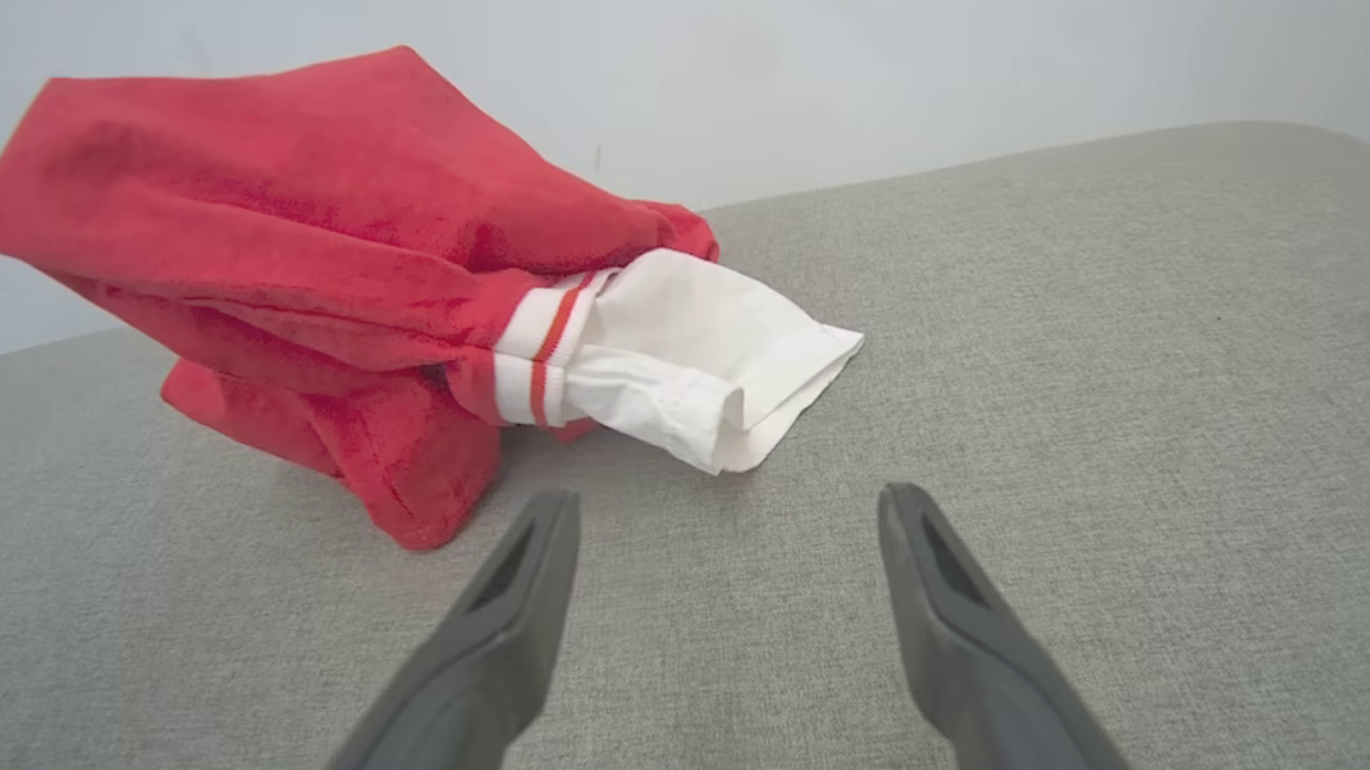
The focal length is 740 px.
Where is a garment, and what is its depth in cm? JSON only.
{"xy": [343, 263], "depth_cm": 18.1}
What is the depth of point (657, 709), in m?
0.199
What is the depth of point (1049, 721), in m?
0.072
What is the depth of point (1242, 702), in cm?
17.4
